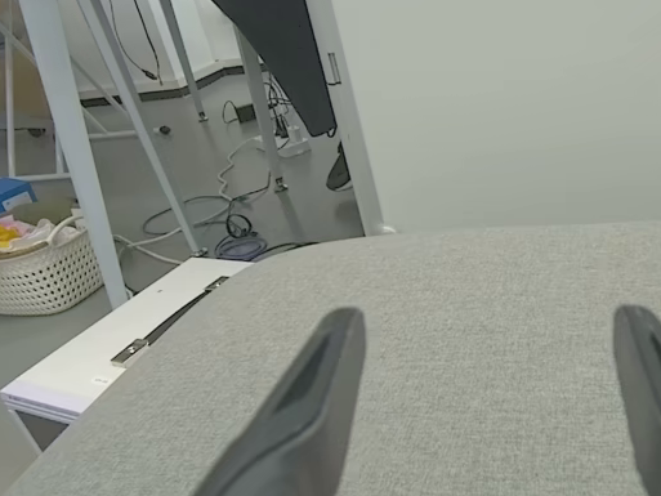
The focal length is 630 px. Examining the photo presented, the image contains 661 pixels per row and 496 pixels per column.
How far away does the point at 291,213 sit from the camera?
1659 mm

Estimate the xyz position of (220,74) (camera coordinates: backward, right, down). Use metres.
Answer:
(-3.157, -0.492, -0.817)

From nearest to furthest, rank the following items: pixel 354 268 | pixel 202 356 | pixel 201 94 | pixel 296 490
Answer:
pixel 296 490 → pixel 202 356 → pixel 354 268 → pixel 201 94

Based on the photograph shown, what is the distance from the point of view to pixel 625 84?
0.601 metres

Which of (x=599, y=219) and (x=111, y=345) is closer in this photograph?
(x=599, y=219)

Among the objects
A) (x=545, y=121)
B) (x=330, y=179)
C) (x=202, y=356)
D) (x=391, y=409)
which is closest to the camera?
(x=391, y=409)

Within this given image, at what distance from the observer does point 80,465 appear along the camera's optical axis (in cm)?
36.9

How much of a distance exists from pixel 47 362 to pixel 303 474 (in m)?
0.905

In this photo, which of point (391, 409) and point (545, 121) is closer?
point (391, 409)

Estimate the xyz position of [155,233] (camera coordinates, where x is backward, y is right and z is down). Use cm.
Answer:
(-172.3, -43.3, -3.5)

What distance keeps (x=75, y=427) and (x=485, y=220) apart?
0.497m

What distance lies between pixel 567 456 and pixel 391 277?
8.34 inches

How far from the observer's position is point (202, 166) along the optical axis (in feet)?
7.063

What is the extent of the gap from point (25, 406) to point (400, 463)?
0.723 meters

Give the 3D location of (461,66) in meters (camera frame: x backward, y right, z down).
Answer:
(-0.667, 0.141, -0.195)

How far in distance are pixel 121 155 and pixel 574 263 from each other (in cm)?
240.0

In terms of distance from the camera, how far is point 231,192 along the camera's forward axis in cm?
188.8

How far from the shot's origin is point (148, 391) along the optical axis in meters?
0.417

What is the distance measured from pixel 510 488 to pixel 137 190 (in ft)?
6.555

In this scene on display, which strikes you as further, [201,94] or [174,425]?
[201,94]

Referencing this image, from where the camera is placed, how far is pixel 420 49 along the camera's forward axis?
0.678m

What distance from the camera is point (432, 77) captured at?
0.688 metres

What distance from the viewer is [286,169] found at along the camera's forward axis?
1939 mm
